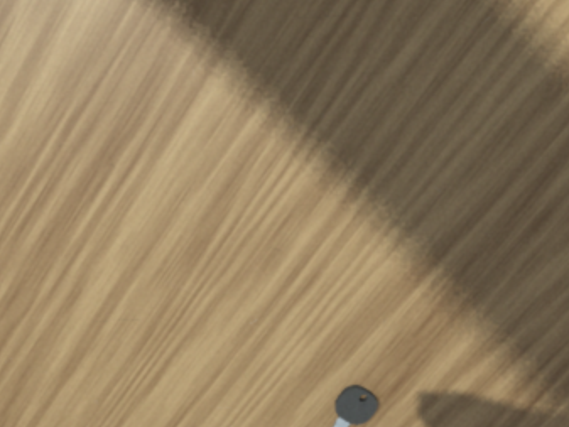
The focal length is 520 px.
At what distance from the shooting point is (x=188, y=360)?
0.838ft

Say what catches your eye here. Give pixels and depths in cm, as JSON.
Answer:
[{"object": "key", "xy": [348, 416], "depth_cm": 25.7}]

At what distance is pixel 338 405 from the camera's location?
0.839ft

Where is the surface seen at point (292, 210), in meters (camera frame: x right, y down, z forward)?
(0.004, -0.001, 0.234)

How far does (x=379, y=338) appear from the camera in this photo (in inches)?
9.79

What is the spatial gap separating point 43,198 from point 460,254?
192 millimetres

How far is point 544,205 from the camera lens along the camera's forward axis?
22.9 centimetres

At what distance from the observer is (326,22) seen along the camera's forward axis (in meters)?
0.213

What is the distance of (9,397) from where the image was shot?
0.265 metres

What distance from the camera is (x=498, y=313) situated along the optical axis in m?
0.243

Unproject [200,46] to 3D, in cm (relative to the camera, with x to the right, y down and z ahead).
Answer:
(-3.5, -7.0, 21.8)

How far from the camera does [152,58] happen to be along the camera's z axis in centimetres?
22.0

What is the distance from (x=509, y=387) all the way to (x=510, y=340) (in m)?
0.027
